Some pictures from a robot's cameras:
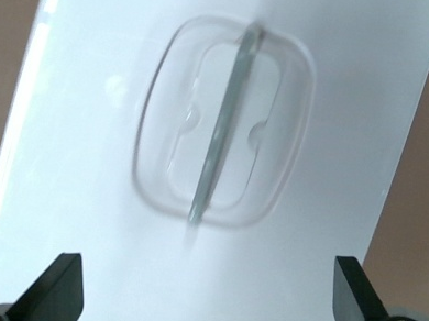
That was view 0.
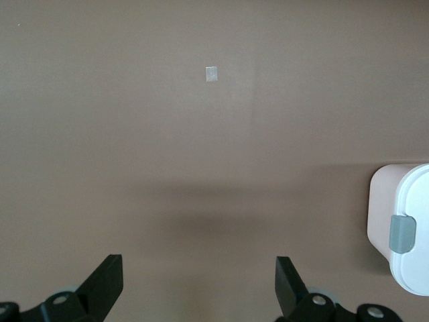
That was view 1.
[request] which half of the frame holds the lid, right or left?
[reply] right
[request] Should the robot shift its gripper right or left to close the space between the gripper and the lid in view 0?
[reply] left
